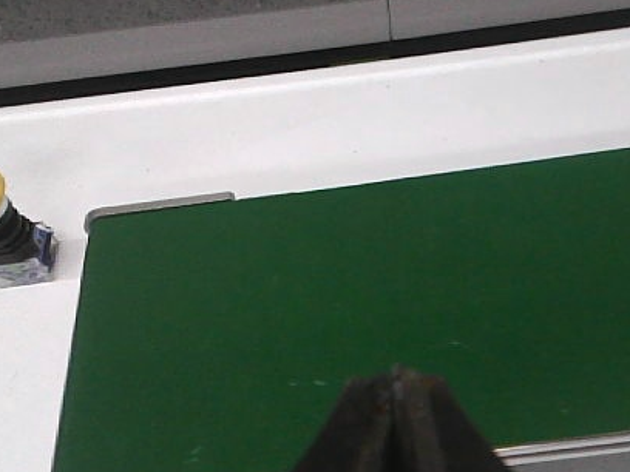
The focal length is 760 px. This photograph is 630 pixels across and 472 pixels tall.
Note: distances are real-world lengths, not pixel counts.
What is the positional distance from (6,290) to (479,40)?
0.355 meters

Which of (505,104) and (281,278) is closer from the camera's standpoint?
(281,278)

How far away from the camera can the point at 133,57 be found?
21.60 inches

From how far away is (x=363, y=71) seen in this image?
542 millimetres

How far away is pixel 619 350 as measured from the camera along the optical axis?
0.318m

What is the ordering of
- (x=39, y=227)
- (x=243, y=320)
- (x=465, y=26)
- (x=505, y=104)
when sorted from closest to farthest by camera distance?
(x=243, y=320) < (x=39, y=227) < (x=505, y=104) < (x=465, y=26)

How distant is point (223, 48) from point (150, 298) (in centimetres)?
23.2

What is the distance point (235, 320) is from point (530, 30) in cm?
32.1

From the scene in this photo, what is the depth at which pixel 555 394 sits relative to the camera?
1.025 ft

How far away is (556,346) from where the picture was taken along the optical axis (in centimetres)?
32.5

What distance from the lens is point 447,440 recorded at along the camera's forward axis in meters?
0.089

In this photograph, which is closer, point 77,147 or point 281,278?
point 281,278

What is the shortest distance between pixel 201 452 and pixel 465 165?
0.820 feet

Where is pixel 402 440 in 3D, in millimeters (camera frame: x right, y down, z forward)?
(11, 27, 99)

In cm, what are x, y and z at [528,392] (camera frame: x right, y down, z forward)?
(9.1, 6.7, 31.5)

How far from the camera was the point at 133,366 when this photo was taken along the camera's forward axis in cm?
35.6

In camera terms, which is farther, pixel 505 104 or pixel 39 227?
pixel 505 104

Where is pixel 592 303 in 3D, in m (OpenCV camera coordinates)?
(0.126, 0.030, 0.333)

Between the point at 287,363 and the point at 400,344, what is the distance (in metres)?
0.052

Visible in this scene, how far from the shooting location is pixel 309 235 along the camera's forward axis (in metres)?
0.382

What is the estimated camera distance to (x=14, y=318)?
1.527 feet

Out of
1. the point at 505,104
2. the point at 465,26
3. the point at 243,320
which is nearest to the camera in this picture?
the point at 243,320

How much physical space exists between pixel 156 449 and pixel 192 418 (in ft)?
0.062
